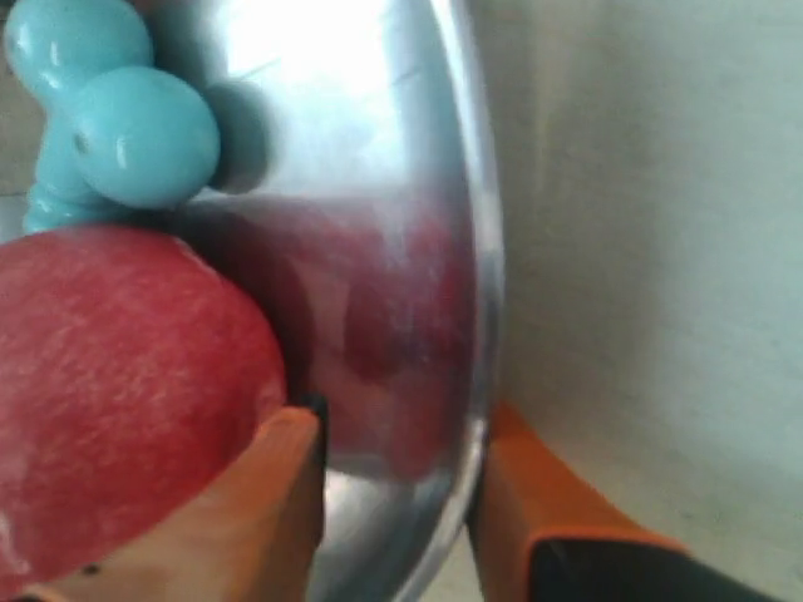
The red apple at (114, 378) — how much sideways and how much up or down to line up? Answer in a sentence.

Correction is 4.8 centimeters to the left and 1.8 centimeters up.

